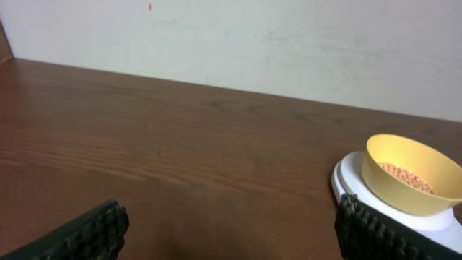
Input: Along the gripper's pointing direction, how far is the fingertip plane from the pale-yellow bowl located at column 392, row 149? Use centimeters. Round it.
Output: Roughly 22 centimeters.
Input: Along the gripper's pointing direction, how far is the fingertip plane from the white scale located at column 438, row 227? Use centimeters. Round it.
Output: Roughly 13 centimeters.
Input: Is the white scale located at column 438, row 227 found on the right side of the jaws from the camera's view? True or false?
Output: True.
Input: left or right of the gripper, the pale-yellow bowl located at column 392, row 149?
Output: Right.
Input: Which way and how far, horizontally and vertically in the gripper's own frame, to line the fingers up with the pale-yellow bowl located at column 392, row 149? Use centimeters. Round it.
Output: 23 centimeters right, 10 centimeters down.
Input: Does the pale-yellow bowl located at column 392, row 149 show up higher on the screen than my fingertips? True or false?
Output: True.
